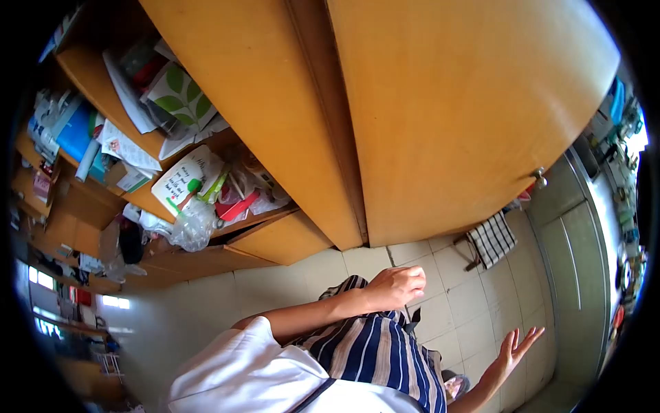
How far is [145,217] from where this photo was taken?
0.644 meters

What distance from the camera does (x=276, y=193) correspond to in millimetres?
751

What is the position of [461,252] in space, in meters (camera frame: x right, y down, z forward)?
(0.925, 0.377, 1.247)

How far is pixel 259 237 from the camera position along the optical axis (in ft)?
2.838

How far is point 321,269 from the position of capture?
128.6 centimetres

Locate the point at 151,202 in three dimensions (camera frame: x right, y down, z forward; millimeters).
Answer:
(-749, 16, 652)

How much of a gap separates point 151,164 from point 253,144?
344mm

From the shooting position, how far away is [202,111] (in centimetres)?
40.7

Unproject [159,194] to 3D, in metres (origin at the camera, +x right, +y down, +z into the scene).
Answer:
(-0.725, -0.016, 0.681)

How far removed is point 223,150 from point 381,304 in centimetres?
89.9

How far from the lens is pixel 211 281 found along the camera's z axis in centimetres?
148.1

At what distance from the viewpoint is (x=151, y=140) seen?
1.342 ft

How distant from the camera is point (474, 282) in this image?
3.720 ft

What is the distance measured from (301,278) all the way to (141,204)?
103.7 centimetres

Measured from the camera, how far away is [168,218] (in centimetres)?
75.0
